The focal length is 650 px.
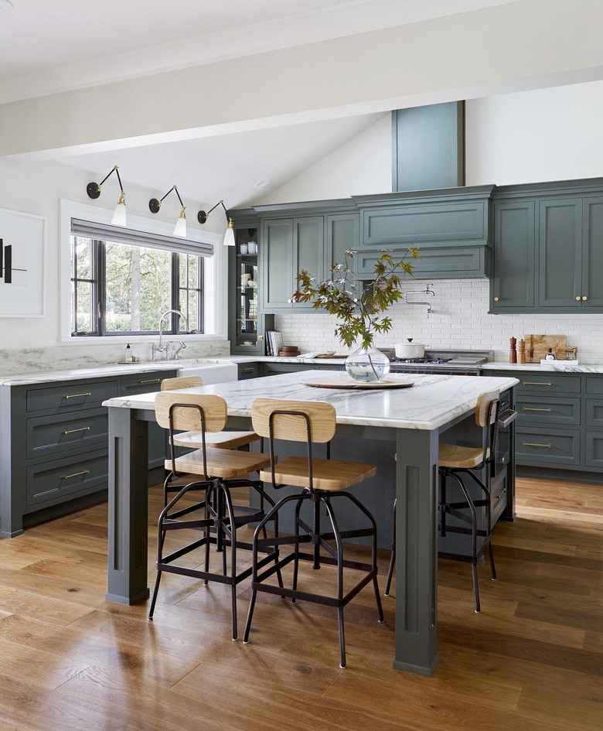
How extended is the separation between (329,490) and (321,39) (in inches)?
97.4

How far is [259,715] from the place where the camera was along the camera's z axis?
2.13m

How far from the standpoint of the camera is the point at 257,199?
7.26 m

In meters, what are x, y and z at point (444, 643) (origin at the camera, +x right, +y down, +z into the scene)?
(0.59, 1.14, 2.65)

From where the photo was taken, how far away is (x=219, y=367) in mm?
5941

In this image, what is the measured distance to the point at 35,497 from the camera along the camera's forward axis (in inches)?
164

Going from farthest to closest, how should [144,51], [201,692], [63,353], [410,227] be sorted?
[410,227] → [63,353] → [144,51] → [201,692]

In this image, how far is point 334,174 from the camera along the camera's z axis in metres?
6.92

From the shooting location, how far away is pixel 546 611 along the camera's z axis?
2.95 metres

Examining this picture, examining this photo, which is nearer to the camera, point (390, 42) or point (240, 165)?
point (390, 42)

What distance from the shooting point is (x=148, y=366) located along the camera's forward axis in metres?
5.24

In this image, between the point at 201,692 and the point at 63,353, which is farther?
the point at 63,353

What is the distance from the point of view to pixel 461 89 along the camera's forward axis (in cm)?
331

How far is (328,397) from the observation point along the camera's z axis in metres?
3.15

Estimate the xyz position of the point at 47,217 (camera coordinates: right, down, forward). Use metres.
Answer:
(-1.91, -1.11, 4.88)

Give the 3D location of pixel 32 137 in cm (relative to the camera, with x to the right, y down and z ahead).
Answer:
(-184, -156, 443)

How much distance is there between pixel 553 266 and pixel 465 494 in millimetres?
3430

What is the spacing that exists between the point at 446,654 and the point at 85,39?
12.2 ft

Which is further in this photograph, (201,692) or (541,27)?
(541,27)

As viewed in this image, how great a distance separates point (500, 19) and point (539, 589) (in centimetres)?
282

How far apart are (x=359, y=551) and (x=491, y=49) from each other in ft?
9.04

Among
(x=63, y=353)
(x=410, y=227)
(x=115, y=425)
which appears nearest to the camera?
(x=115, y=425)

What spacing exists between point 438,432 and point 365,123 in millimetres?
4889
